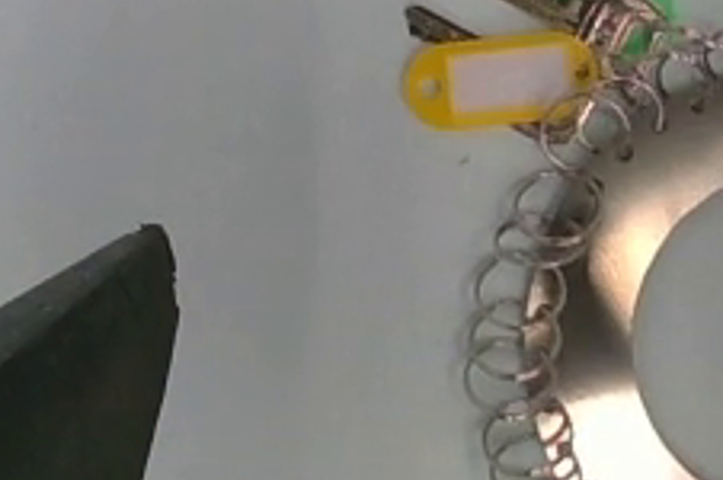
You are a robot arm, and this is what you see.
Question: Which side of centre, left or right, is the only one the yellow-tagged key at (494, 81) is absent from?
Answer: Left.

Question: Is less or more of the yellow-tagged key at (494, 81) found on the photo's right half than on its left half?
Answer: More.

